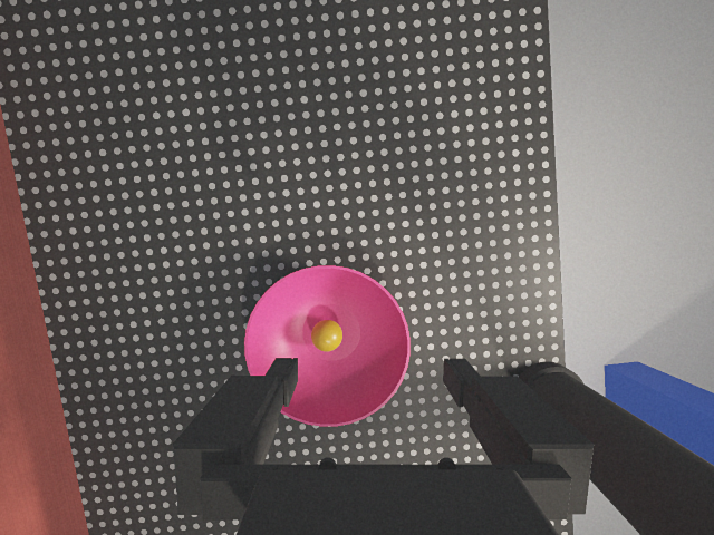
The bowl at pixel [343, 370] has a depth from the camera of 15 inches.
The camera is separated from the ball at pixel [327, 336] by 14 inches.
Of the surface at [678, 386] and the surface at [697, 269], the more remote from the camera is the surface at [697, 269].
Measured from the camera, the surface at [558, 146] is 51 inches away.
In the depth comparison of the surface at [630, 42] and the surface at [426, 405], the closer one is the surface at [426, 405].
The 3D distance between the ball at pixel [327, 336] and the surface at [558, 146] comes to 58 inches.
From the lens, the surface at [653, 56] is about 49 inches away.
